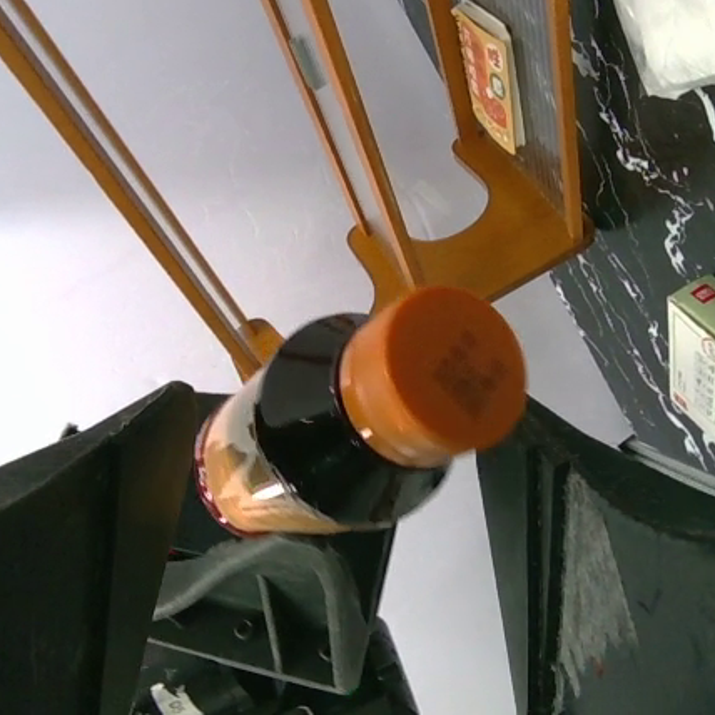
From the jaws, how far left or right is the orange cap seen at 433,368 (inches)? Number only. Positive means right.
+0.7
